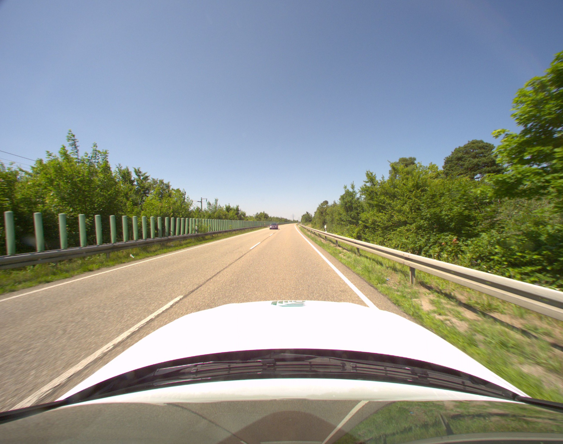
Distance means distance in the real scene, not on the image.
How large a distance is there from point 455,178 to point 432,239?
418 centimetres

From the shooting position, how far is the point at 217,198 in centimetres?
3445

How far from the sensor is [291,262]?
7.77m

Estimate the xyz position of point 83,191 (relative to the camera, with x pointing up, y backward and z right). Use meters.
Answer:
(1.59, -11.45, -11.00)

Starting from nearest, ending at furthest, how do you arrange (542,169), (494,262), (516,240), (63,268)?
(542,169), (516,240), (494,262), (63,268)

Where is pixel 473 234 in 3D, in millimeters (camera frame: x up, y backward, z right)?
(-518, -8301, 7417)

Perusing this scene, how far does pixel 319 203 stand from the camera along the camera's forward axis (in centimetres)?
4846

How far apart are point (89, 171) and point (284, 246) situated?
14070 mm

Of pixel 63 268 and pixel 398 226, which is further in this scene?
pixel 398 226

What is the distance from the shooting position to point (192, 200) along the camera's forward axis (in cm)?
2386

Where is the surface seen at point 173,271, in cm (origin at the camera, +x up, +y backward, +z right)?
(-163, -676, -359)

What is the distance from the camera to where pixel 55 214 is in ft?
28.1

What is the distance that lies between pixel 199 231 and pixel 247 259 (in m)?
11.1

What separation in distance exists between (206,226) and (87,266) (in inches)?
493

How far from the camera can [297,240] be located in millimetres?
17285

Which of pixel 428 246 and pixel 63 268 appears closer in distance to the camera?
pixel 63 268

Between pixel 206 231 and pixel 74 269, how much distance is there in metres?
11.8

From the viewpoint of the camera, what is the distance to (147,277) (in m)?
6.02

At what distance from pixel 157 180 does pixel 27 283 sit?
19.9 meters

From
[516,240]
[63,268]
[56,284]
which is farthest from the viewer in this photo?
[63,268]

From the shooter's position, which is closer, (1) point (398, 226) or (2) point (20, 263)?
(2) point (20, 263)

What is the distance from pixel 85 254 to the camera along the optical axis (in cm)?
761

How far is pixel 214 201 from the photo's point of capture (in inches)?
1354
